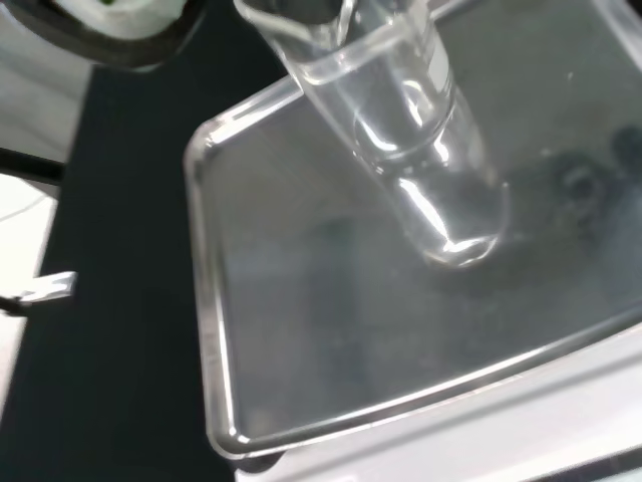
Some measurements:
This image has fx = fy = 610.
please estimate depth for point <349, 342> About 21.4 centimetres.
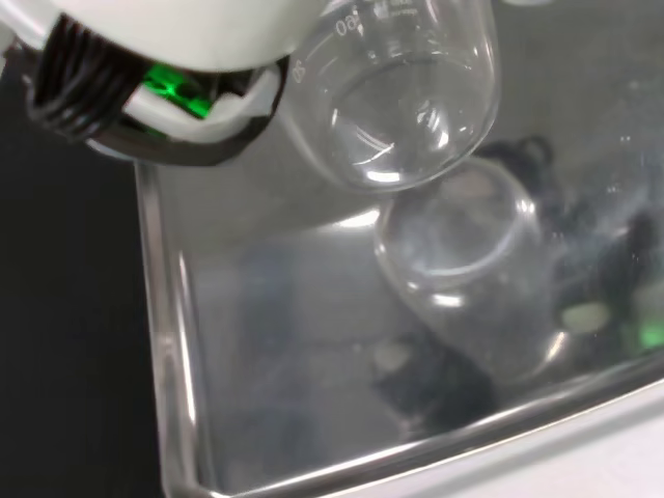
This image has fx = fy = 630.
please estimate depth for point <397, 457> About 13.9 centimetres.
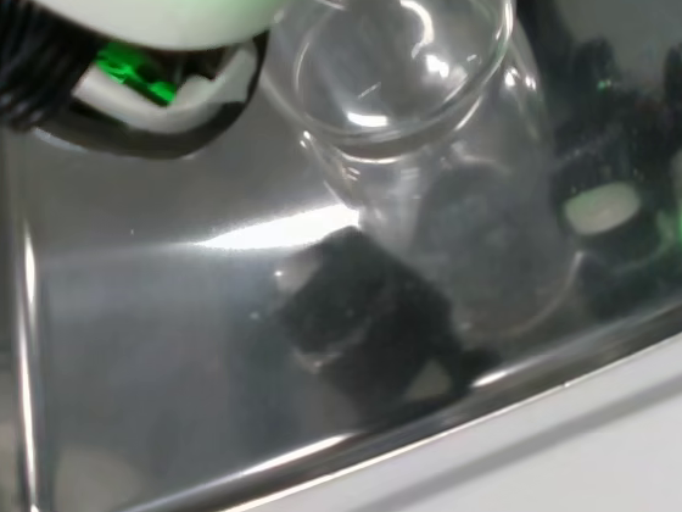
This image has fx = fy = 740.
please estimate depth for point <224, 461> About 12.0 centimetres.
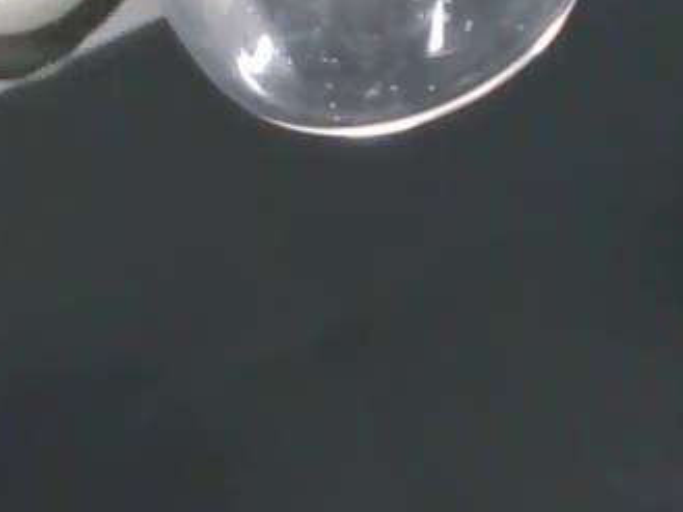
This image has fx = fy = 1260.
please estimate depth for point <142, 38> About 68.1 centimetres.
